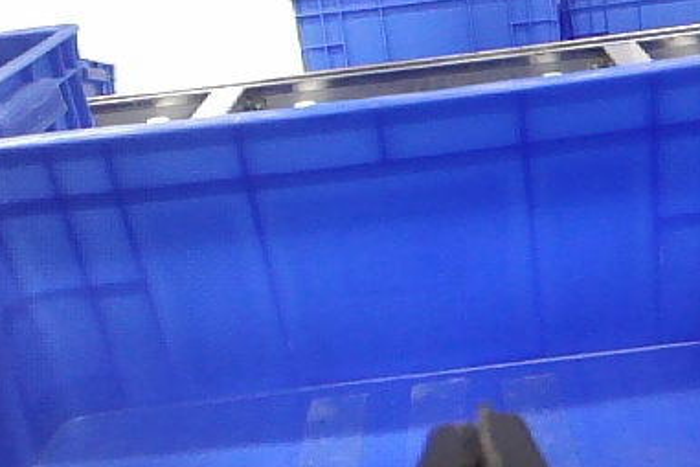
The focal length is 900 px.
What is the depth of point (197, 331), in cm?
47.7
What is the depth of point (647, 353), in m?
0.489
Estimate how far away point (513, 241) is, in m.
0.461
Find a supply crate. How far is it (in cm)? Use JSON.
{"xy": [473, 13], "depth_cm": 136.7}
